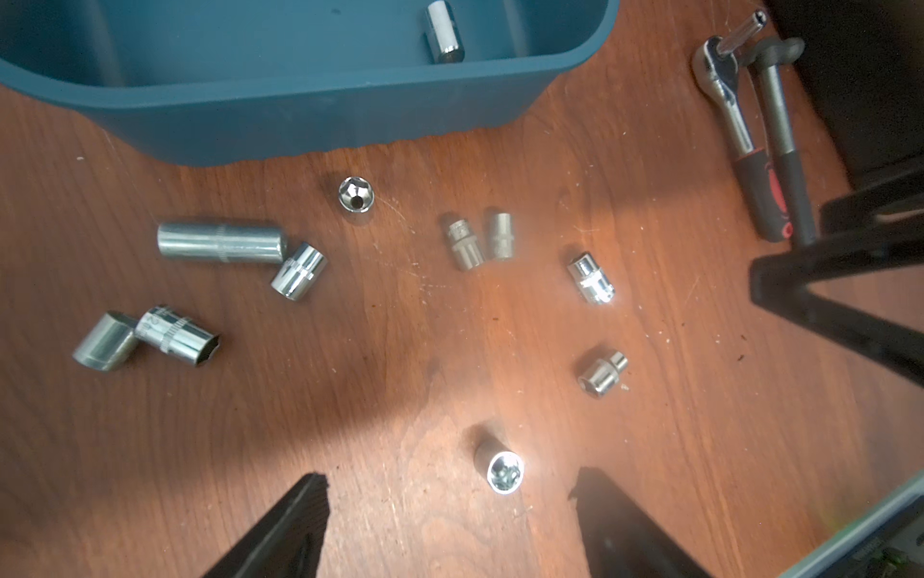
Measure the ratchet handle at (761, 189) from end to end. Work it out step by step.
Physical span ≈ 6.6 cm
Endpoints: (748, 154), (780, 241)
Span in the image = sqrt((780 - 748)^2 + (241 - 154)^2) = 93 px
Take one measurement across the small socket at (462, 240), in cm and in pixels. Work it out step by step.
Physical span ≈ 2.6 cm
Endpoints: (455, 222), (474, 267)
Span in the image = sqrt((474 - 455)^2 + (267 - 222)^2) = 49 px
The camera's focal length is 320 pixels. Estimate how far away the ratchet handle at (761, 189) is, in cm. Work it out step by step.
Depth = focal length * physical span / span in the image = 320 * 6.6 / 93 = 22.7 cm
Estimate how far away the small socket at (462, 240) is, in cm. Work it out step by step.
Depth = focal length * physical span / span in the image = 320 * 2.6 / 49 = 17.0 cm
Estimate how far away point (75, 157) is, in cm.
14.6
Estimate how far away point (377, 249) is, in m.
0.177
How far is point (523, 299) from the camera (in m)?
0.197
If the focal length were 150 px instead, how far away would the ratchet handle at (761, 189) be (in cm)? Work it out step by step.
Depth = focal length * physical span / span in the image = 150 * 6.6 / 93 = 10.6 cm
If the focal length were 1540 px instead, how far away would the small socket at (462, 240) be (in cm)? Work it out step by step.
Depth = focal length * physical span / span in the image = 1540 * 2.6 / 49 = 81.7 cm
